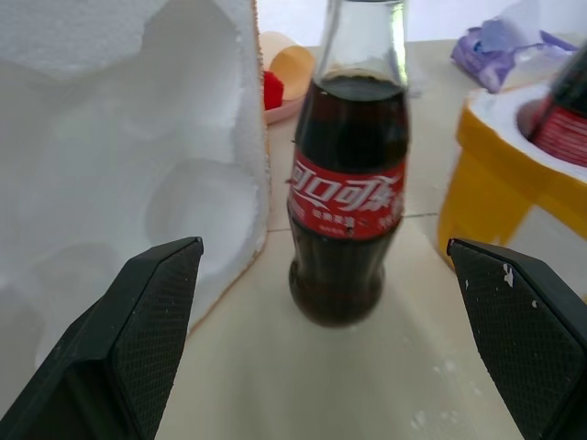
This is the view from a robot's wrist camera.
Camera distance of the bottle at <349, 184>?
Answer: About 14.8 centimetres
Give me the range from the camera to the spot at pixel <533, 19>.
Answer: About 44.2 centimetres
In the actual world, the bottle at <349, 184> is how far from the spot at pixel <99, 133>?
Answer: About 9.9 centimetres
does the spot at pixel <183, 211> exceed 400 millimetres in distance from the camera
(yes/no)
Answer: No
